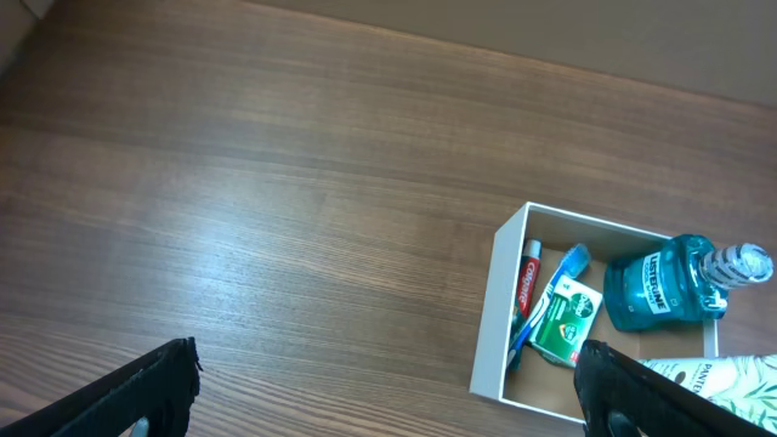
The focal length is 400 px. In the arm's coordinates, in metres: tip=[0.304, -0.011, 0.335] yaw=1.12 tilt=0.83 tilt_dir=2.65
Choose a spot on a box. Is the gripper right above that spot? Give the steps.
Box: pixel (538, 387)
Spot straight below the gripper: (373, 369)
Error right in the picture ≈ 0.180 m
Error up in the picture ≈ -0.018 m
Picture right, in the arm's axes = (cos(yaw), sin(yaw)) = (cos(1.12), sin(1.12)) = (0.436, 0.900)
Picture up, in the arm's axes = (-sin(yaw), cos(yaw)) = (-0.900, 0.436)
Move = error right × picture right + error up × picture up = 0.180 × (0.436, 0.900) + (-0.018) × (-0.900, 0.436) = (0.095, 0.154) m
Goal = tip + move = (0.304, -0.011) + (0.095, 0.154) = (0.399, 0.143) m
Distance to move = √(0.095² + 0.154²) = 0.181 m
Lined up (within 0.02 m)? 0.181 ≥ 0.02, so no
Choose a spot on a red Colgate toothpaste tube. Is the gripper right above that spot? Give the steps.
Red Colgate toothpaste tube: pixel (532, 248)
Spot straight below the gripper: (373, 369)
Error right in the picture ≈ 0.182 m
Error up in the picture ≈ 0.134 m
Picture right, in the arm's axes = (cos(yaw), sin(yaw)) = (cos(1.12), sin(1.12)) = (0.436, 0.900)
Picture up, in the arm's axes = (-sin(yaw), cos(yaw)) = (-0.900, 0.436)
Move = error right × picture right + error up × picture up = 0.182 × (0.436, 0.900) + 0.134 × (-0.900, 0.436) = (-0.041, 0.222) m
Goal = tip + move = (0.304, -0.011) + (-0.041, 0.222) = (0.263, 0.211) m
Distance to move = √((-0.041)² + 0.222²) = 0.226 m
Lined up (within 0.02 m)? 0.226 ≥ 0.02, so no
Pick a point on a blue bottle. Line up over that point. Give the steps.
Blue bottle: pixel (668, 285)
Spot straight below the gripper: (373, 369)
Error right in the picture ≈ 0.269 m
Error up in the picture ≈ 0.073 m
Picture right, in the arm's axes = (cos(yaw), sin(yaw)) = (cos(1.12), sin(1.12)) = (0.436, 0.900)
Picture up, in the arm's axes = (-sin(yaw), cos(yaw)) = (-0.900, 0.436)
Move = error right × picture right + error up × picture up = 0.269 × (0.436, 0.900) + 0.073 × (-0.900, 0.436) = (0.052, 0.274) m
Goal = tip + move = (0.304, -0.011) + (0.052, 0.274) = (0.356, 0.263) m
Distance to move = √(0.052² + 0.274²) = 0.279 m
Lined up before moving (within 0.02 m)? 0.279 ≥ 0.02, so no
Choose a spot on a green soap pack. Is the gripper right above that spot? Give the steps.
Green soap pack: pixel (556, 338)
Spot straight below the gripper: (373, 369)
Error right in the picture ≈ 0.192 m
Error up in the picture ≈ 0.032 m
Picture right, in the arm's axes = (cos(yaw), sin(yaw)) = (cos(1.12), sin(1.12)) = (0.436, 0.900)
Picture up, in the arm's axes = (-sin(yaw), cos(yaw)) = (-0.900, 0.436)
Move = error right × picture right + error up × picture up = 0.192 × (0.436, 0.900) + 0.032 × (-0.900, 0.436) = (0.055, 0.187) m
Goal = tip + move = (0.304, -0.011) + (0.055, 0.187) = (0.359, 0.176) m
Distance to move = √(0.055² + 0.187²) = 0.195 m
Lined up (within 0.02 m)? 0.195 ≥ 0.02, so no
